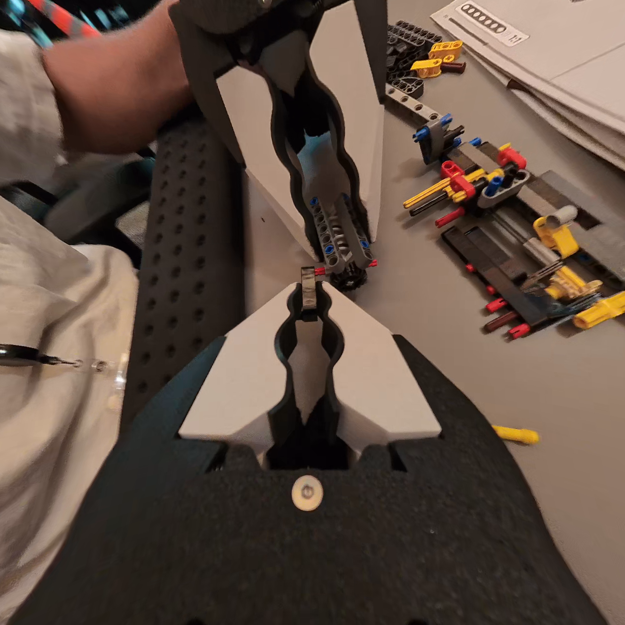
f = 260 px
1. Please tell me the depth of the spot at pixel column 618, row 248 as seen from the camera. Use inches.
about 4.8 inches
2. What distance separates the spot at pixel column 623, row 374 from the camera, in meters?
about 0.113 meters
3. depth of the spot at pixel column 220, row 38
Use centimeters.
about 12.3 centimeters
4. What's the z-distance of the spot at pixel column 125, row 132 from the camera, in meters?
about 0.278 meters
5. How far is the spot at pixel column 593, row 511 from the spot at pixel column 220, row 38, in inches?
about 10.2 inches
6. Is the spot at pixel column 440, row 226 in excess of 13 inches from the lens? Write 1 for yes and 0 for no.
0
